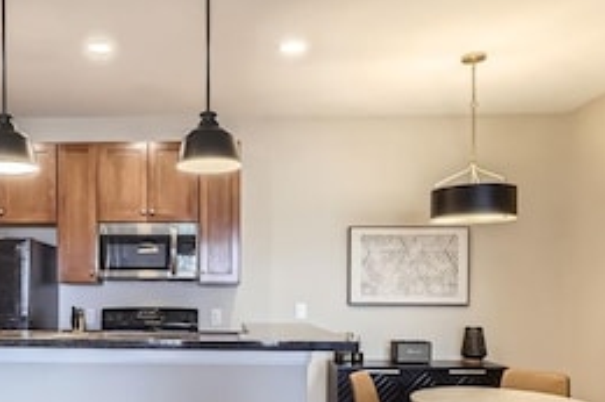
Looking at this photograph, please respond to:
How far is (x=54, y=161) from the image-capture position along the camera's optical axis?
13.1 feet

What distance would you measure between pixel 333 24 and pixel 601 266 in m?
2.59

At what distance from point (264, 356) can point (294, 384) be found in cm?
12

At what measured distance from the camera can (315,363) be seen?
4.32 m

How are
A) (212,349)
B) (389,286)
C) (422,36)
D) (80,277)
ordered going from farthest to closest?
(389,286) > (80,277) > (422,36) > (212,349)

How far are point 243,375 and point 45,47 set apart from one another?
88.0 inches

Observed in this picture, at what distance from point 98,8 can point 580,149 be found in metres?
3.51

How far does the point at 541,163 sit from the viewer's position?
4.85 m

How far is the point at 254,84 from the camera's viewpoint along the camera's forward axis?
381 centimetres

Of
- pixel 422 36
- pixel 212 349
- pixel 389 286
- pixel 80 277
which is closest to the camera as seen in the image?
pixel 212 349

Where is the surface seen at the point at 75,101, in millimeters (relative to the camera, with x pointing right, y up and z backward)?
(-1572, 677, -3927)

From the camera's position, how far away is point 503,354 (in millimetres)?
4641

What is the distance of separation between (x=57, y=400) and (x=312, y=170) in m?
3.22

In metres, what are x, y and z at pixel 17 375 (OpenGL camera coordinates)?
(-0.85, -0.52, -1.58)

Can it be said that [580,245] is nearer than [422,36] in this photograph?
No

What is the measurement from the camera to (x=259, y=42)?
10.5 ft

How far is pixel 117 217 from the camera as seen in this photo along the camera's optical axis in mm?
4002

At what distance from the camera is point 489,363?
14.6ft

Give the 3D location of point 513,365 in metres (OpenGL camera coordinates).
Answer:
(1.49, -1.26, -4.62)

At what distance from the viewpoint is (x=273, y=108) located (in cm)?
432

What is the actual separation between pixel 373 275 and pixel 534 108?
1.60 m

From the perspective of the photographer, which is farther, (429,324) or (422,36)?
(429,324)

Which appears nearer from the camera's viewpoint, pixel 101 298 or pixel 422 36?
pixel 422 36
